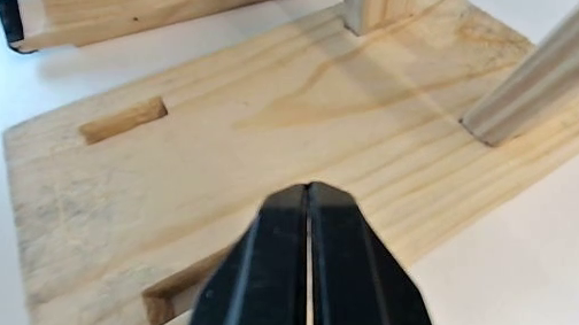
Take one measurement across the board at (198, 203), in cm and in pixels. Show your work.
Real size ≈ 23.7 cm
Edge pixels: (30, 314), (487, 16)
Size in the image = √((487 − 30)² + (314 − 16)²) = 546 px
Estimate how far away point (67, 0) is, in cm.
21.5
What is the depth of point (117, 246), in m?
0.122
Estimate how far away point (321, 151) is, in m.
0.143
